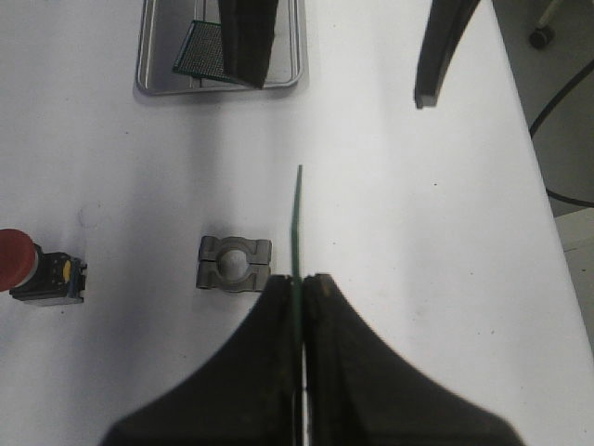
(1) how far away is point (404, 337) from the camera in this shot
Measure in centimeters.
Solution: approx. 31.5 cm
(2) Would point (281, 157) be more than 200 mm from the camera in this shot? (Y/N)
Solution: Y
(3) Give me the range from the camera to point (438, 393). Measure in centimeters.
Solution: approx. 6.7 cm
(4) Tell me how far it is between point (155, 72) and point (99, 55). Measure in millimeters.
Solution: approx. 60 mm
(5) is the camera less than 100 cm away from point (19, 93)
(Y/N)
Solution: Y
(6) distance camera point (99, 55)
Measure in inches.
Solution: approx. 16.7 in
